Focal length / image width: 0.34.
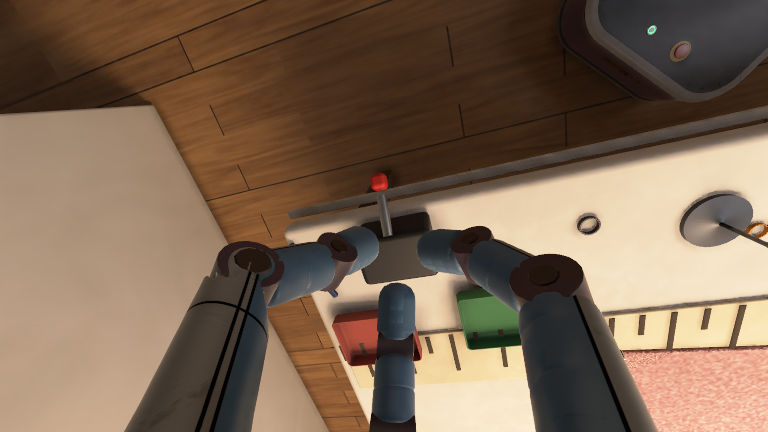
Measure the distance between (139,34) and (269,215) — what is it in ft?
2.840

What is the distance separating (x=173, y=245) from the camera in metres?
1.190

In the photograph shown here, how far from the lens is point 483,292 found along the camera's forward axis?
0.537 m

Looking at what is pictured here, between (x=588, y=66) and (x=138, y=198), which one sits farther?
(x=138, y=198)

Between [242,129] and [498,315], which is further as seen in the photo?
[242,129]

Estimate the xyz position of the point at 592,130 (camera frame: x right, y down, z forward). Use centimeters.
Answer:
(78.4, -32.2, 106.6)

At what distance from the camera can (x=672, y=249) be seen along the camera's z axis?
481mm

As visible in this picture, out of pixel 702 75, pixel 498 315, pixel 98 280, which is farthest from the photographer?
pixel 98 280

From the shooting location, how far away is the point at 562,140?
3.585 ft

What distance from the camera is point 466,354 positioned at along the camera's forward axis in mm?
624

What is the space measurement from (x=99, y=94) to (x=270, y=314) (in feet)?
4.339

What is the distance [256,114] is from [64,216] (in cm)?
69.7

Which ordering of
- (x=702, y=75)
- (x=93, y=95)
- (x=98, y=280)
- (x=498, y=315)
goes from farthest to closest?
(x=93, y=95) > (x=98, y=280) > (x=702, y=75) > (x=498, y=315)

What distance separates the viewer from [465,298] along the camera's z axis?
1.756 ft

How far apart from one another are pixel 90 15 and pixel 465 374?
1828 millimetres

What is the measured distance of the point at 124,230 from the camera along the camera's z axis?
3.354 feet

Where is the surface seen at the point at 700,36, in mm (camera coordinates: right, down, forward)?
(809, -459, 724)

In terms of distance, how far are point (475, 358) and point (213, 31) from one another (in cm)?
140.8

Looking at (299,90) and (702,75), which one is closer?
(702,75)

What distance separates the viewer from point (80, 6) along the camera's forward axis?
1107mm

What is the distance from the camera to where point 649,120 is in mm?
1031

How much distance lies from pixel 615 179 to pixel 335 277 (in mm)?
519

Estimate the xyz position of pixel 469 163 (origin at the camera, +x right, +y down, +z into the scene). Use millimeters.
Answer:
(353, -217, 1171)
